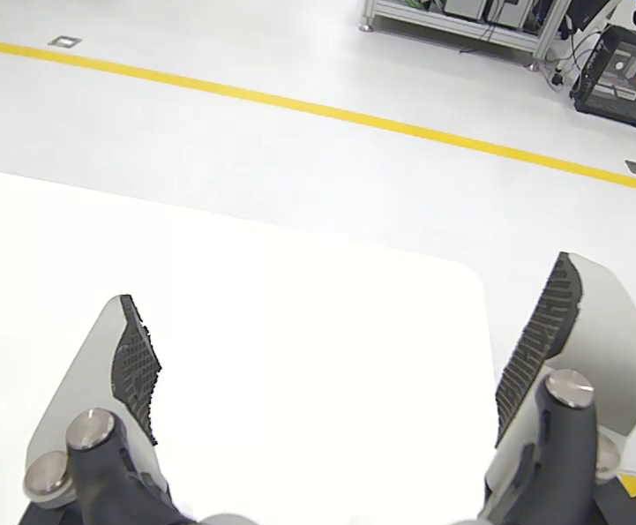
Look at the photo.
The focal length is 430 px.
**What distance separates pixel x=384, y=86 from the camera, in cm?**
218.6 cm.

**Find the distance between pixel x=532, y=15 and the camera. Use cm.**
252.7 cm.

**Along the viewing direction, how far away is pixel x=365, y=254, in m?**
0.453 m.

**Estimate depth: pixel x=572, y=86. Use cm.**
255.1 cm.

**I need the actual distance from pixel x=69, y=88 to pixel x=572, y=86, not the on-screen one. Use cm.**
277.0 cm.

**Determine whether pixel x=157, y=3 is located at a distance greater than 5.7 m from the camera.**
No.

